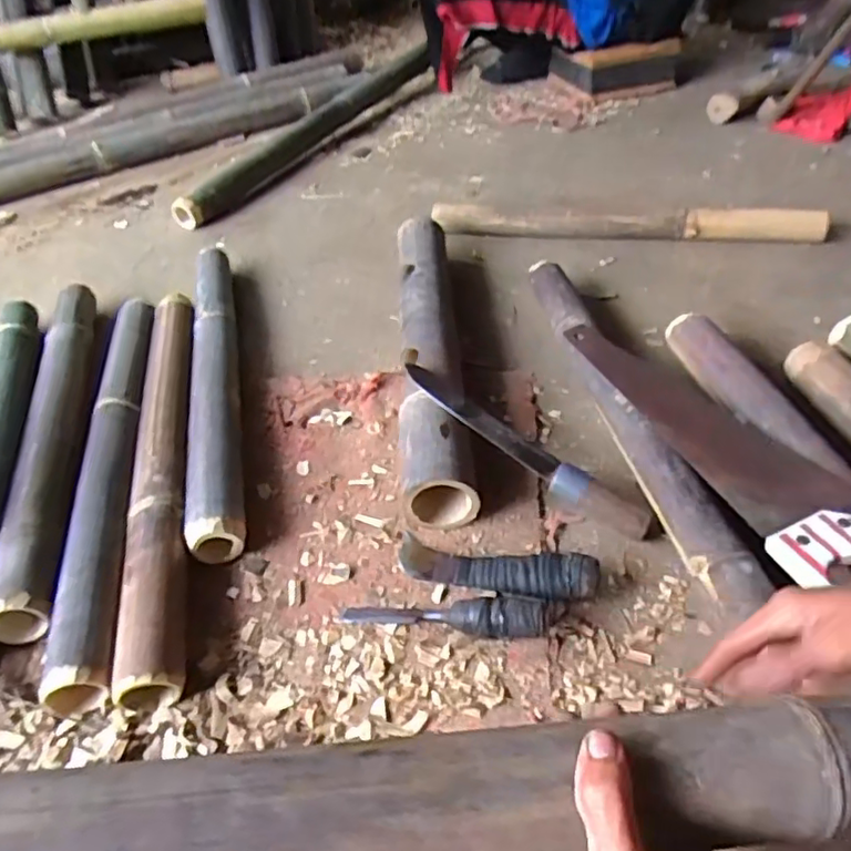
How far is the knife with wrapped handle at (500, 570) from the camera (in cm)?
67.5
